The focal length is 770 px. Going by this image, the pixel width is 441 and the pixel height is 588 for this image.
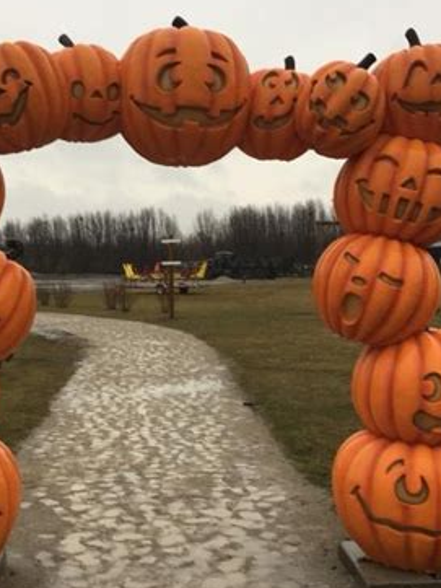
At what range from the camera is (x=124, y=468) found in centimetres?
783

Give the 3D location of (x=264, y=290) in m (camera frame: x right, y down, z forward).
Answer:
(2.62, -0.17, 46.43)

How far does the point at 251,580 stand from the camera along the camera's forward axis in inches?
197

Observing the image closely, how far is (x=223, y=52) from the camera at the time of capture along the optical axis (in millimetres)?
4384

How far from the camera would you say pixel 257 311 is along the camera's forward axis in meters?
30.8

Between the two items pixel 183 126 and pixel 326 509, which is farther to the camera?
pixel 326 509

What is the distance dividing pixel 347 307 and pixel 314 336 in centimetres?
1704

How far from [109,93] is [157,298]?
3631cm

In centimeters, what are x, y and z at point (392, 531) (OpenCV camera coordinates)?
(105, 144, 465)

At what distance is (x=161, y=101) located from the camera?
4.33 m

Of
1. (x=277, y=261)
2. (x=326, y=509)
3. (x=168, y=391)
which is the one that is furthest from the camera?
(x=277, y=261)

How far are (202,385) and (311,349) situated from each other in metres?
5.75

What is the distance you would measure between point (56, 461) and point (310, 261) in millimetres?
71235

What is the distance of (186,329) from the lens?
2381 cm

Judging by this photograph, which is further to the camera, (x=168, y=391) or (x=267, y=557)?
(x=168, y=391)

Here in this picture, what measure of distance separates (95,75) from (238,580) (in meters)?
3.29

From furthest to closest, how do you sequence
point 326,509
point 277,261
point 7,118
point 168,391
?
1. point 277,261
2. point 168,391
3. point 326,509
4. point 7,118

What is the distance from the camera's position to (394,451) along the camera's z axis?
468cm

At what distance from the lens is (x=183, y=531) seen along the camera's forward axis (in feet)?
19.4

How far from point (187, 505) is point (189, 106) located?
363 centimetres

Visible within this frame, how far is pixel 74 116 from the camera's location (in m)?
4.53

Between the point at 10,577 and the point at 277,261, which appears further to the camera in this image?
the point at 277,261

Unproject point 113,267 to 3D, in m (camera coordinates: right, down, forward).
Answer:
(-10.96, -2.63, 78.47)
